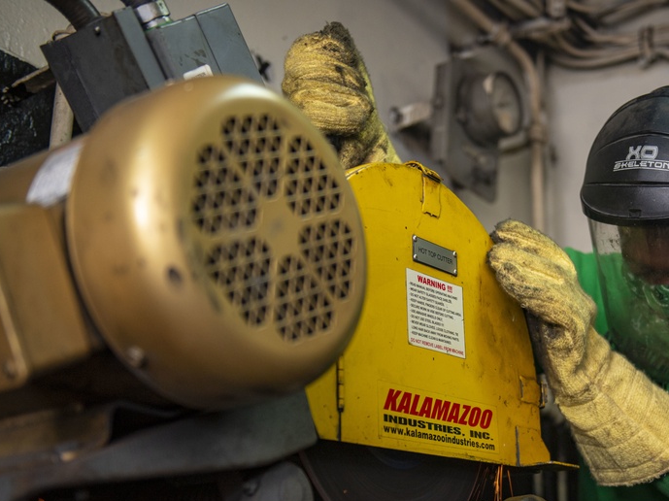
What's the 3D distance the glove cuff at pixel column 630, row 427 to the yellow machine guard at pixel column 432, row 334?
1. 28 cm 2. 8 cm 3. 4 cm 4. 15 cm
1
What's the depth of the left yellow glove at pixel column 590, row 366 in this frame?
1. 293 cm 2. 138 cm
2
